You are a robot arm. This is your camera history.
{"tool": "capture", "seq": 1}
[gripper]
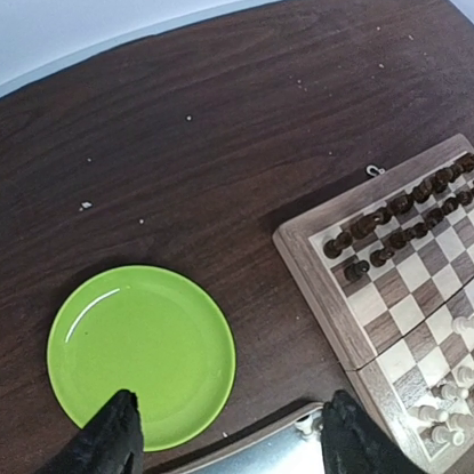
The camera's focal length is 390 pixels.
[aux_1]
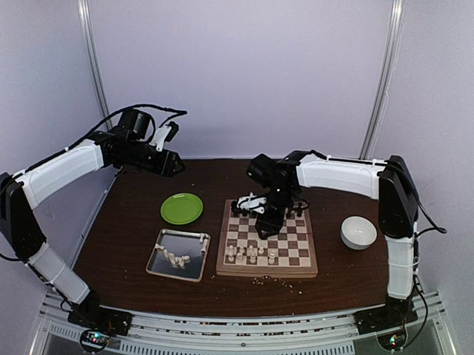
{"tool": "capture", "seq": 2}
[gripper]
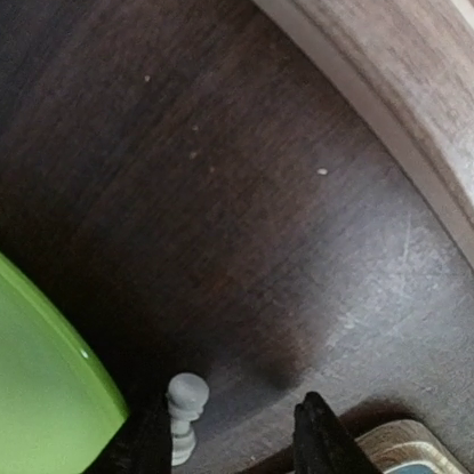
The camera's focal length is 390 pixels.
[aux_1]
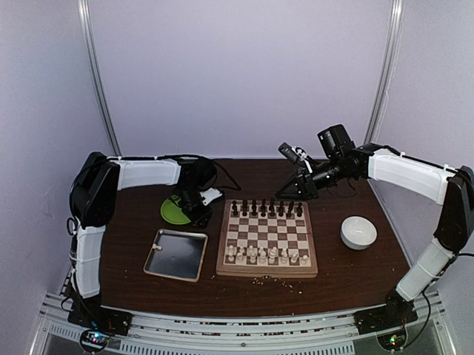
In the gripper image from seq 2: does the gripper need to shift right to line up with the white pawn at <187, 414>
No.

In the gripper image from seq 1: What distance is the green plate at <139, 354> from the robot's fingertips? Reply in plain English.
Distance from the claw tips to the green plate at <139, 354> is estimated at 22.2 cm.

